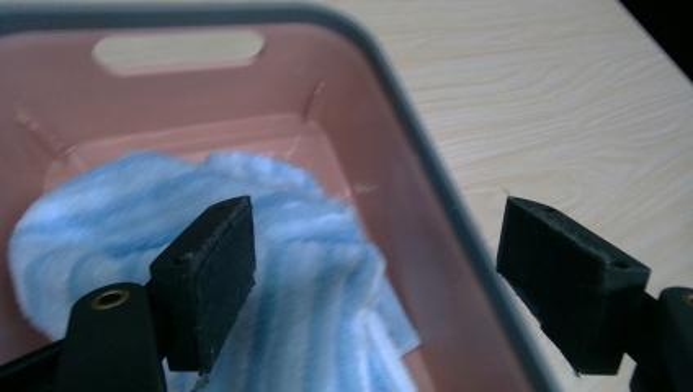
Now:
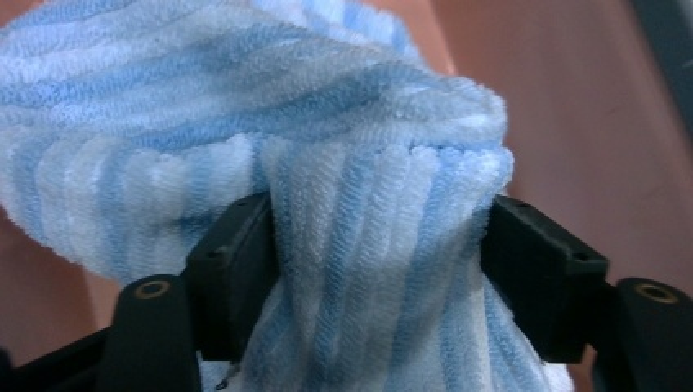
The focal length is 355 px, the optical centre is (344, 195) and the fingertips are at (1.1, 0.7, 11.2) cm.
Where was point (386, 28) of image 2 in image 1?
[299, 177]
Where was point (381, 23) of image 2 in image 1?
[296, 175]
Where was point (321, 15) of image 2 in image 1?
[255, 168]
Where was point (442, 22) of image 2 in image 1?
[340, 159]
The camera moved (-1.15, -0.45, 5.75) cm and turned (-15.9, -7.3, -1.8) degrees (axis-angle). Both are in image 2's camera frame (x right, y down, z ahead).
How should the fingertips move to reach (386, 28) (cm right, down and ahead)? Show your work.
Same point in image 1: (299, 177)
Lens distortion: small
Corrected for the turn = (299, 177) rotated by (15.9, 7.3, 1.8) degrees = (346, 74)
Parallax in y = 74 - 28 = 46 px
Pixels from centre = 74 - 195 = -121 px
Depth = (focal length * move down - pixels from centre * move ahead) / parallax = (355 * (-0.45) - (-121) * 5.75) / 46 = (-159.75 - (-695.75)) / 46 = 536 / 46 = 11.7 cm
Right of the camera = (x - centre x) * depth / focal length = (386 - 344) * 11.7 / 355 = 1.4 cm
Down from the camera = (y - centre y) * depth / focal length = (28 - 195) * 11.7 / 355 = -5.5 cm
From the fingertips = (right, down, depth) - fingertips = (1.4, -5.5, 11.7) - (1.1, 0.7, 11.2) = (0.3, -6.2, 0.5) cm
Would the fingertips close on that exact spot? no
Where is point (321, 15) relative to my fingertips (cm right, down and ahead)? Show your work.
Same point in image 1: (255, 168)
Lens distortion: small
Corrected for the turn = (255, 168) rotated by (15.9, 7.3, 1.8) degrees = (301, 64)
Parallax in y = 64 - 15 = 49 px
Pixels from centre = 64 - 195 = -131 px
Depth = (focal length * move down - pixels from centre * move ahead) / parallax = (355 * (-0.45) - (-131) * 5.75) / 49 = (-159.75 - (-753.25)) / 49 = 593.5 / 49 = 12.1 cm
Right of the camera = (x - centre x) * depth / focal length = (321 - 344) * 12.1 / 355 = -0.8 cm
Down from the camera = (y - centre y) * depth / focal length = (15 - 195) * 12.1 / 355 = -6.1 cm
From the fingertips = (right, down, depth) - fingertips = (-0.8, -6.1, 12.1) - (1.1, 0.7, 11.2) = (-1.9, -6.8, 0.9) cm
Would the fingertips close on that exact spot? no
